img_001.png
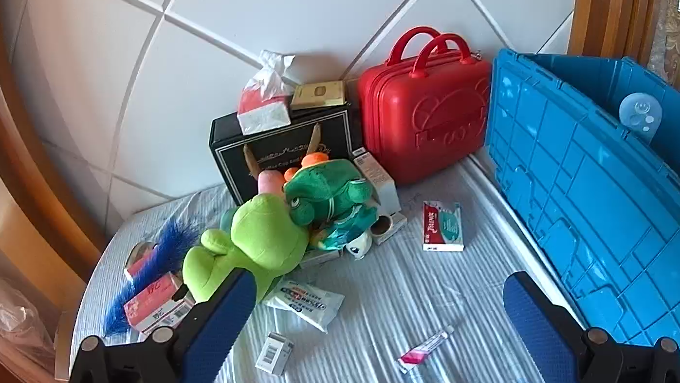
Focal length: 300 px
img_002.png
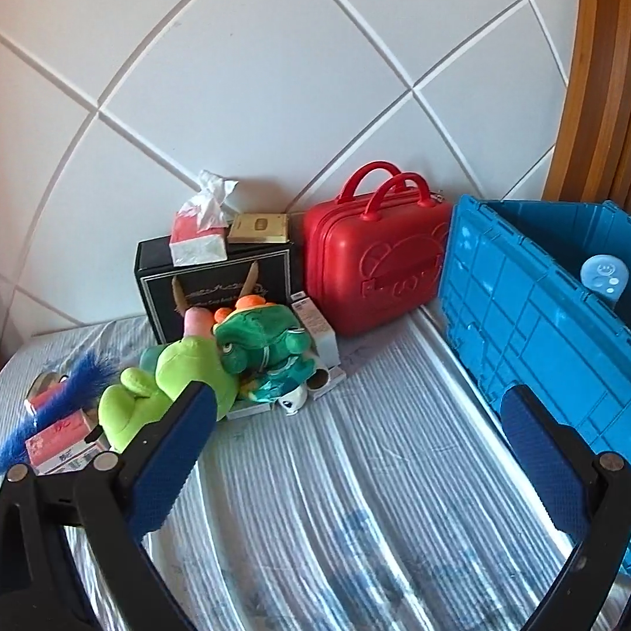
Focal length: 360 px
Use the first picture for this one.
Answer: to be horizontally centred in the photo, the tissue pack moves left.
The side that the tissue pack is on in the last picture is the left.
